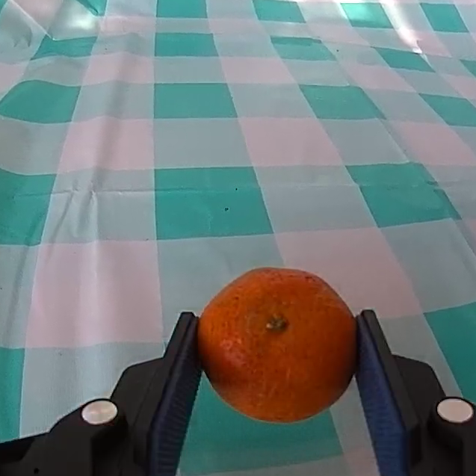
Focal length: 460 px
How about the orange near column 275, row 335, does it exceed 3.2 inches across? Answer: no
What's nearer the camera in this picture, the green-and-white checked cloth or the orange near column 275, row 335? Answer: orange
